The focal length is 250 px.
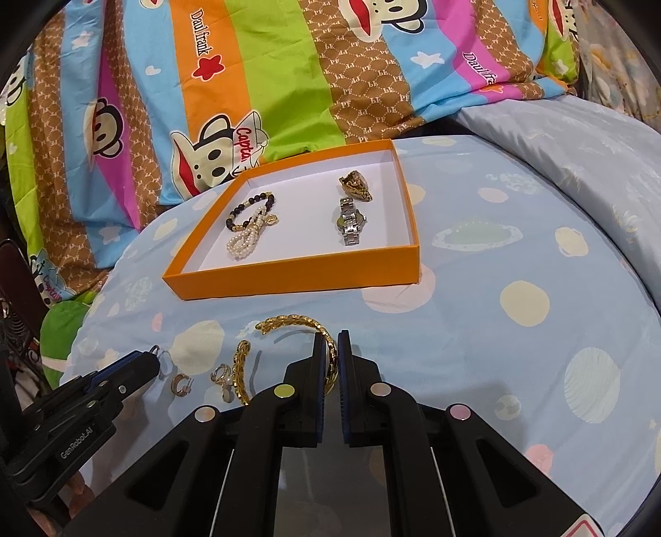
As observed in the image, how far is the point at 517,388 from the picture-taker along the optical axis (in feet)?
0.31

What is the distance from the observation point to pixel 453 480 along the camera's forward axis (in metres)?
0.04

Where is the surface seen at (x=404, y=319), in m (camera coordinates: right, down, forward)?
(0.042, 0.024, 0.145)

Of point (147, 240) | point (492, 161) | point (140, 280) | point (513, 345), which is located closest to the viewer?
point (513, 345)

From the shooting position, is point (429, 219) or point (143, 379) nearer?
point (143, 379)

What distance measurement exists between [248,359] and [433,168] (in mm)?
270

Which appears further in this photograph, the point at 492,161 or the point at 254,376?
the point at 492,161

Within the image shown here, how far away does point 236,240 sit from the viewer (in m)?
0.23

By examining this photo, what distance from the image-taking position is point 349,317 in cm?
15.6

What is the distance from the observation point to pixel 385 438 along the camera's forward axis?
60 millimetres

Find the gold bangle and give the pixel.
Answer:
(288, 355)

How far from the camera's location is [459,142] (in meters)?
0.31

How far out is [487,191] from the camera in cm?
20.8

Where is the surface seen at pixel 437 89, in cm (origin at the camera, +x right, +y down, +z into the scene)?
(18.9, -33.9, 33.8)

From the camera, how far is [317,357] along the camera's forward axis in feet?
0.32

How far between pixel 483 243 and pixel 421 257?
2.04 inches

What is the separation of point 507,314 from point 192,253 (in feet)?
0.89

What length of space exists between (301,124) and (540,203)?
395mm
